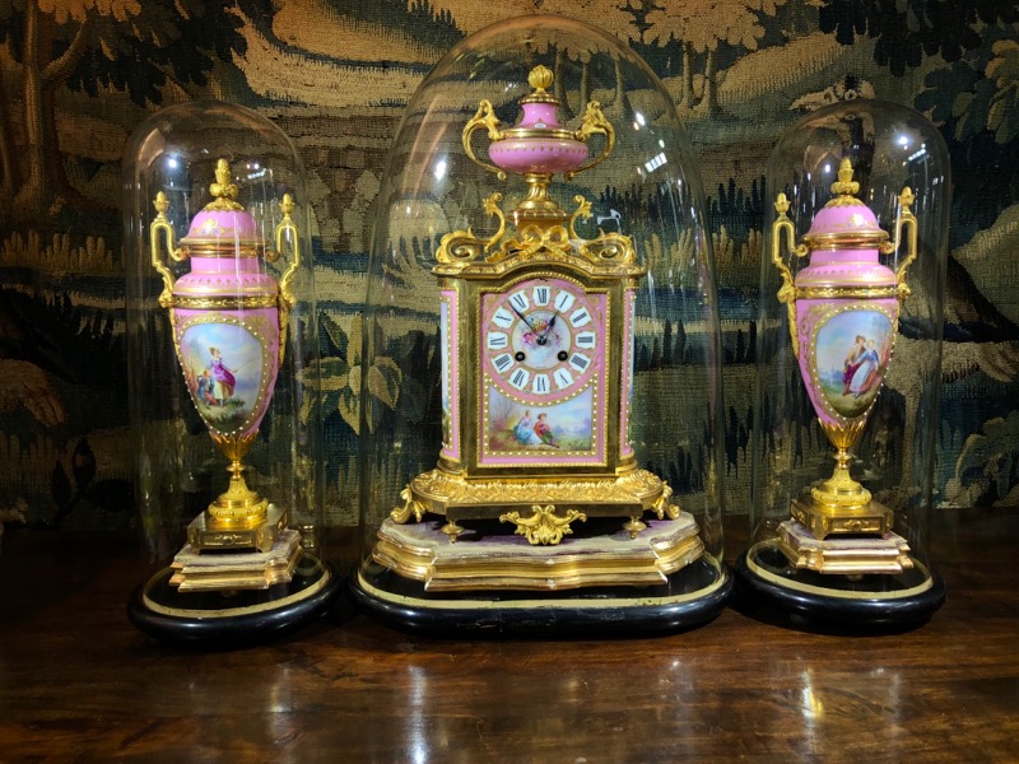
- the glass dome located at <543, 352> width across (m): 0.304
- the porcelain clock case located at <536, 374> width across (m): 0.179
- the clock dial located at <543, 338> width across (m): 0.105
- the mantel clock located at <533, 390> width across (m): 0.242
- the urn lid located at <223, 218> estimated length (m): 0.071
- the gold scroll foot located at <543, 523> measured length (m): 0.073
- the glass dome located at <543, 352> longest visible dimension (m): 0.528
- viewer distance to the mantel clock located at <533, 390> (m): 1.125
